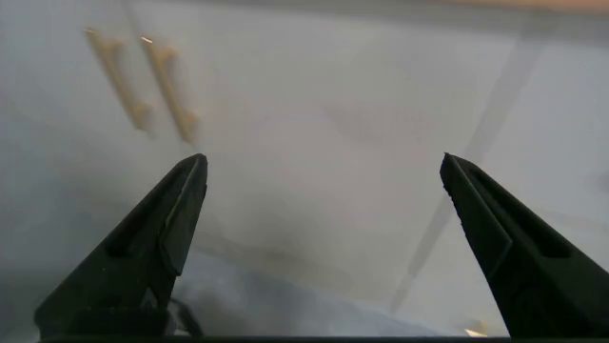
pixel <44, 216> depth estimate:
0.835 m
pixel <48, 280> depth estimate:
0.898 m
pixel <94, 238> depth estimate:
1.004 m
